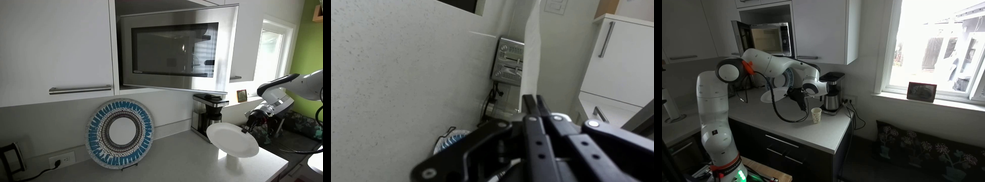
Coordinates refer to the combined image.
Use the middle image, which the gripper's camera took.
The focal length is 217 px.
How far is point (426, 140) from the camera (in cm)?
66.0
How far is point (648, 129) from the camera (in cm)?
51.0
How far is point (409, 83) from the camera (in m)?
0.494
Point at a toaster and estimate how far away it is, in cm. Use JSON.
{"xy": [507, 61], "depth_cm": 118.8}
